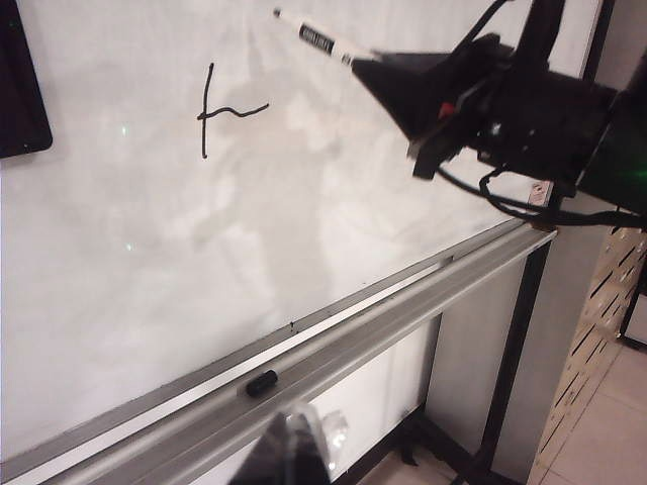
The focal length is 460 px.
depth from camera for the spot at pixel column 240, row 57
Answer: 0.357 metres.
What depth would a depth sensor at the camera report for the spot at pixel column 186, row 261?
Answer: 0.385 metres.
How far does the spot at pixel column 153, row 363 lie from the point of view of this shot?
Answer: 0.398 metres.
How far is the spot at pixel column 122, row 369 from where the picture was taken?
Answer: 0.377 metres.
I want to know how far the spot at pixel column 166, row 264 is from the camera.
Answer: 0.372 metres.
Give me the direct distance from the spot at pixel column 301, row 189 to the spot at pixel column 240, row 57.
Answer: 0.142 metres.
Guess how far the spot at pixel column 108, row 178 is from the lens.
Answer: 0.314 metres.
